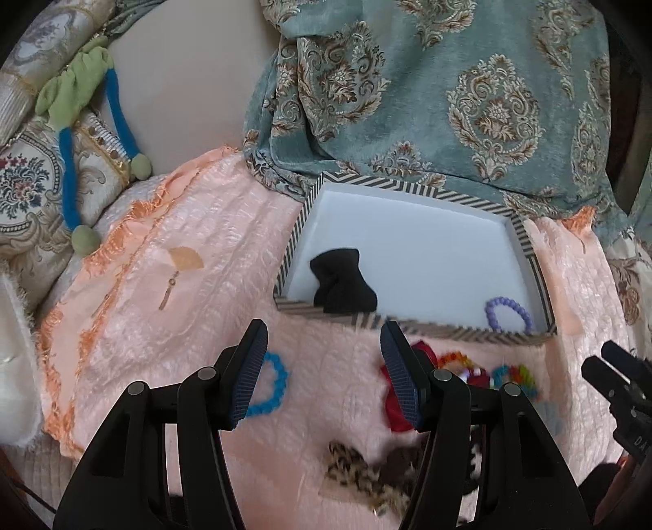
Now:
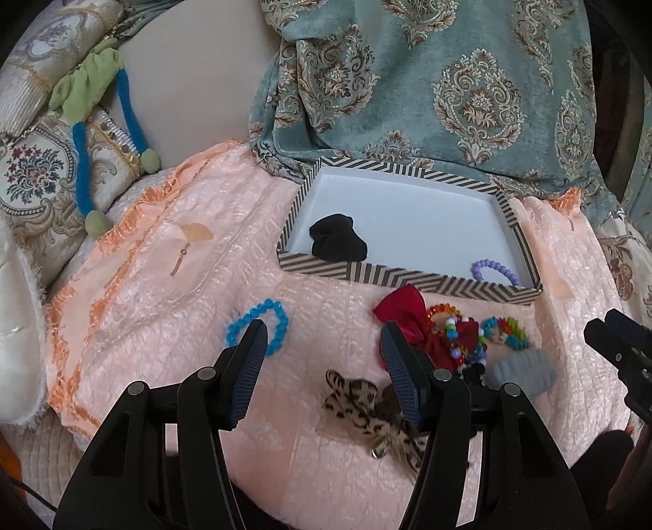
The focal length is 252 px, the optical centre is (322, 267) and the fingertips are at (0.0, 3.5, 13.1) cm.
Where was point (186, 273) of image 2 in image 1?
[176, 308]
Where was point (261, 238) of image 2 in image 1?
[256, 272]
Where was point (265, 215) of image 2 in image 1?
[260, 243]
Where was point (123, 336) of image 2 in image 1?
[113, 381]
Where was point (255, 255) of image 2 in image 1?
[250, 295]
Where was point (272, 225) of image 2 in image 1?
[269, 256]
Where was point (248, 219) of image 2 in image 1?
[241, 248]
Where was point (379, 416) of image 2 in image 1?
[382, 481]
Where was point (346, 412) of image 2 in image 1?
[350, 483]
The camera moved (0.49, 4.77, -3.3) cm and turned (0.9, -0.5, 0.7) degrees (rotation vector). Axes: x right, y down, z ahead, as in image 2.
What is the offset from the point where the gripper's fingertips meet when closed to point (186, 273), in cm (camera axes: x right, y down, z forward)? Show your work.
In image 1: (176, 308)
Lens distortion: too large to triangulate
Depth by eye: about 29.5 cm
Right of the camera: about -17.8 cm
Down from the camera: about 0.8 cm
Offset = (right, down, depth) - fingertips = (-17.8, 0.8, 29.5) - (0.0, 3.5, 13.1) = (-17.8, -2.7, 16.4) cm
Between the fingers? no
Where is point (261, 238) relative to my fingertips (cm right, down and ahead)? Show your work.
In image 1: (256, 272)
Lens distortion: small
Corrected for the turn = (256, 272) rotated by (-0.9, 0.5, -0.7) degrees = (258, 277)
Disparity in y = 277 - 238 = 39 px
Pixels from centre = 277 - 267 = 10 px
Depth = (focal length * move down - pixels from centre * move ahead) / disparity = (252 * 4.77 - 10 * (-3.3)) / 39 = (1202.04 - (-33)) / 39 = 1235.04 / 39 = 31.7 cm
Right of the camera: about -7.8 cm
Down from the camera: about -3.7 cm
Offset = (right, down, depth) - fingertips = (-7.8, -3.7, 31.7) - (0.0, 3.5, 13.1) = (-7.8, -7.2, 18.6) cm
Between the fingers? no
